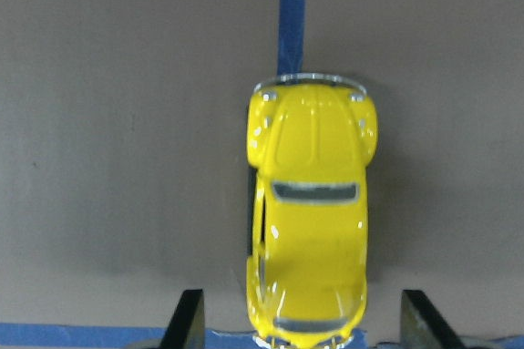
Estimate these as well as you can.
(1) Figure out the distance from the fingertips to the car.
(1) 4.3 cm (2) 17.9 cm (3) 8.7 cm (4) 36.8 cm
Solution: (1)
